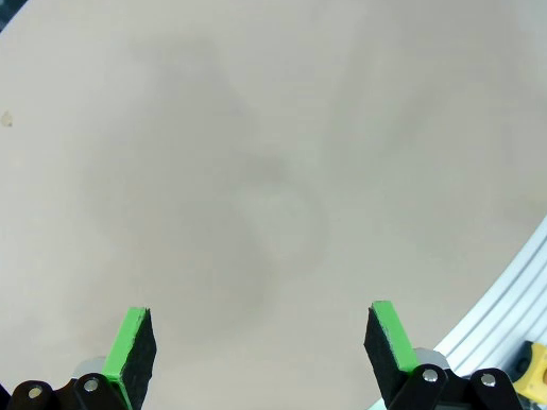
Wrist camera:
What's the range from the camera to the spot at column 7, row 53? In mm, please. 349
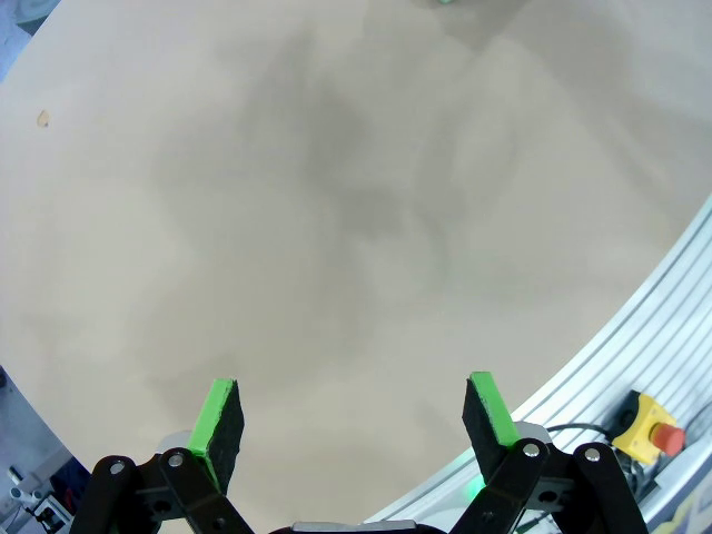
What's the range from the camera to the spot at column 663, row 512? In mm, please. 419
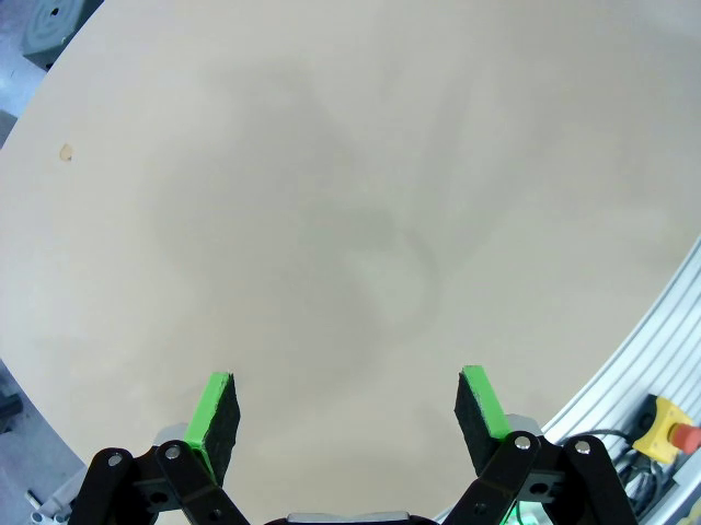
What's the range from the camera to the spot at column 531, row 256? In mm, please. 292
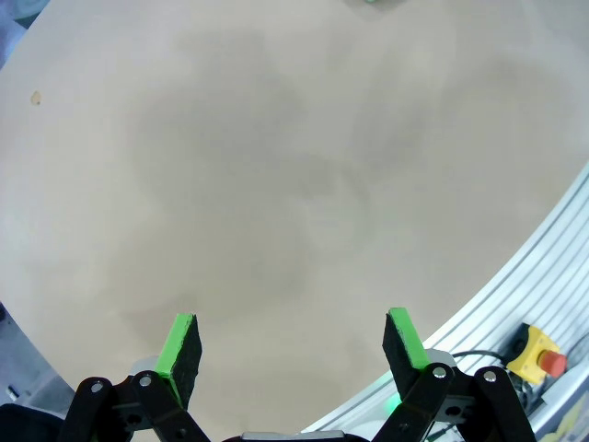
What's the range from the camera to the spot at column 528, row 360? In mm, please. 397
